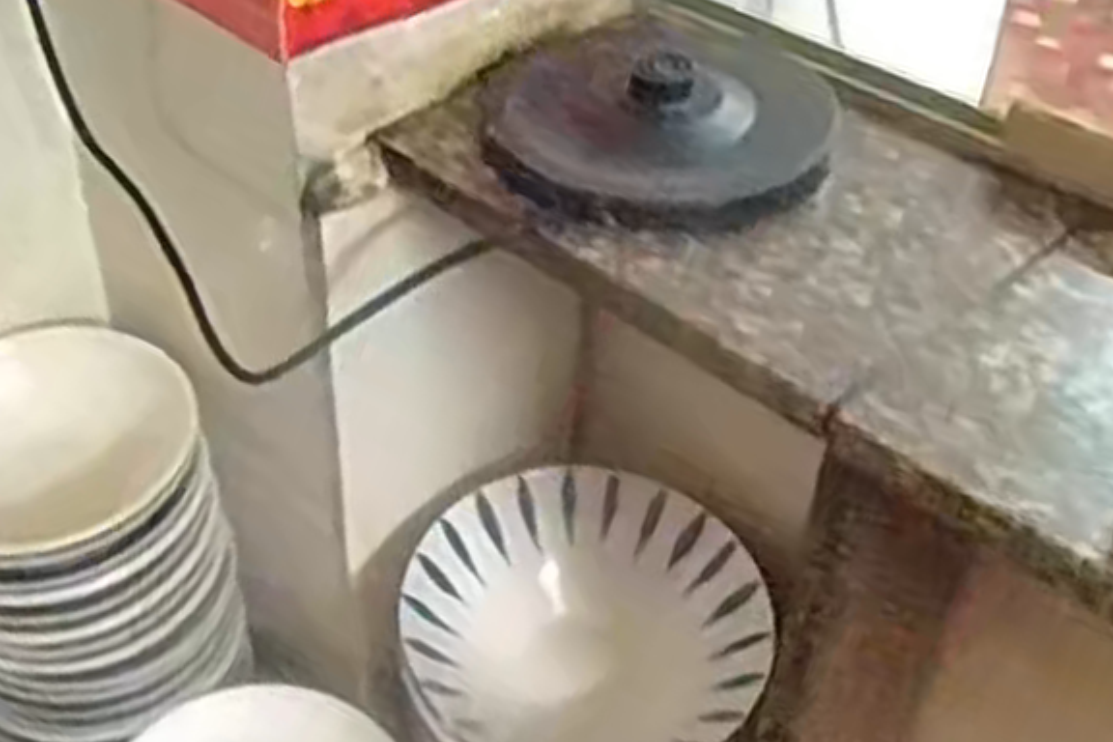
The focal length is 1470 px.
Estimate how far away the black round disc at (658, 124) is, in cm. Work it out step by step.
Edge pixels: (485, 92), (832, 158)
Actual size ≈ 15.7 cm
Apparent size = sqrt((832 - 485)^2 + (158 - 92)^2) = 353 px
Depth = focal length * actual size / apparent size = 1470 * 15.7 / 353 = 65.4 cm
